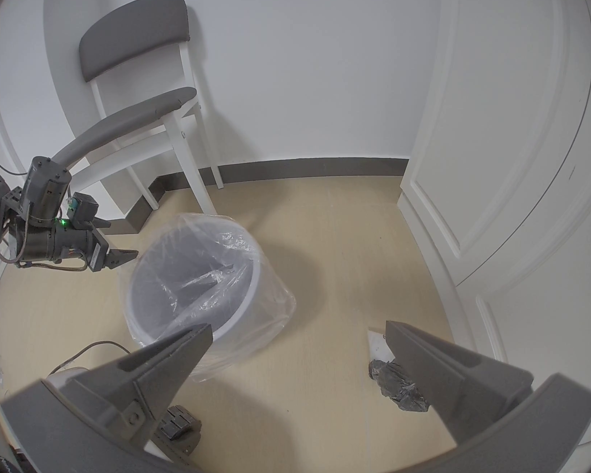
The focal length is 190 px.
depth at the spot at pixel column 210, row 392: 32.1 centimeters.
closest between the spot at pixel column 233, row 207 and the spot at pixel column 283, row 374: The spot at pixel column 283, row 374.
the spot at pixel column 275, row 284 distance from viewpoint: 27.8 centimeters.
